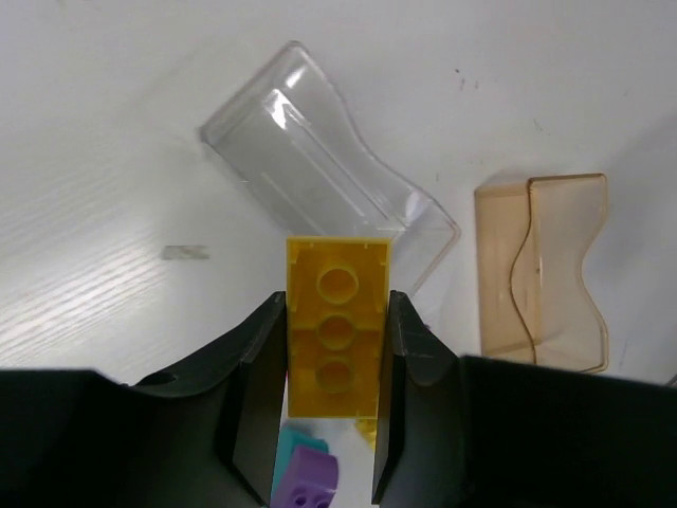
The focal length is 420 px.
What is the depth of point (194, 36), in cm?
27.0
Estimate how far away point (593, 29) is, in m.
0.389
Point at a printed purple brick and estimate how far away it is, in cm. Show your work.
Pixel: (309, 482)
Edges: (283, 475), (334, 492)
Apparent size = sqrt((334 - 283)^2 + (492 - 475)^2) = 54 px
Real size ≈ 3.5 cm
Distance = focal length * real size / apparent size = 420 * 3.5 / 54 = 27.2 cm
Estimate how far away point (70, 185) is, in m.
0.253
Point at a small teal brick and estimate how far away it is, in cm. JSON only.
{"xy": [290, 438], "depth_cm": 29.2}
